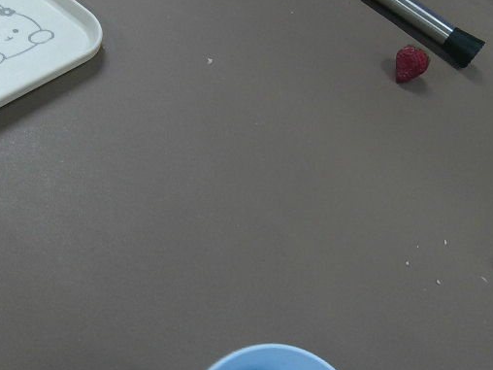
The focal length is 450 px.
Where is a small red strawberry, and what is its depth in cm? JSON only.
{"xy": [411, 59], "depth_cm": 42.9}
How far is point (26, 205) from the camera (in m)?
0.262
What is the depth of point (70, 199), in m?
0.272
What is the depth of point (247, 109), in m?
0.359
